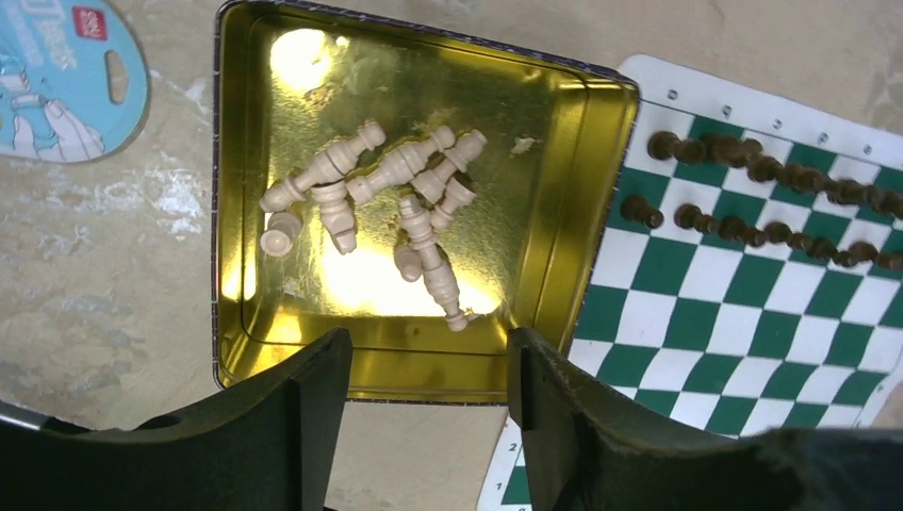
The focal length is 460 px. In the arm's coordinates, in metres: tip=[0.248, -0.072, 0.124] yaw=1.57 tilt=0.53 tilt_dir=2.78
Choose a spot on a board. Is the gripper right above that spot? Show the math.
Board: pixel (744, 335)
Going straight down, the gripper lands at: (403, 244)
Error right in the image ≈ 0.242 m
Error up in the image ≈ -0.084 m
Image right, in the arm's axes = (cos(yaw), sin(yaw)) = (cos(1.57), sin(1.57)) = (0.001, 1.000)
Image up, in the arm's axes = (-sin(yaw), cos(yaw)) = (-1.000, 0.001)
Move = error right · image right + error up · image up = 0.242 · (0.001, 1.000) + (-0.084) · (-1.000, 0.001) = (0.084, 0.242) m
Target = tip + move = (0.248, -0.072) + (0.084, 0.242) = (0.332, 0.170) m
Distance to move = √(0.084² + 0.242²) = 0.256 m
Lined up (within 0.02 m)? 0.256 ≥ 0.02, so no
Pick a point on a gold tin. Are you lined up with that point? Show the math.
Gold tin: pixel (324, 68)
Going straight down, the gripper lands at: (403, 244)
Error right in the image ≈ -0.034 m
Error up in the image ≈ 0.086 m
Image right, in the arm's axes = (cos(yaw), sin(yaw)) = (cos(1.57), sin(1.57)) = (0.001, 1.000)
Image up, in the arm's axes = (-sin(yaw), cos(yaw)) = (-1.000, 0.001)
Move = error right · image right + error up · image up = -0.034 · (0.001, 1.000) + 0.086 · (-1.000, 0.001) = (-0.086, -0.034) m
Target = tip + move = (0.248, -0.072) + (-0.086, -0.034) = (0.162, -0.106) m
Distance to move = √((-0.086)² + (-0.034)²) = 0.092 m
Lined up (within 0.02 m)? 0.092 ≥ 0.02, so no
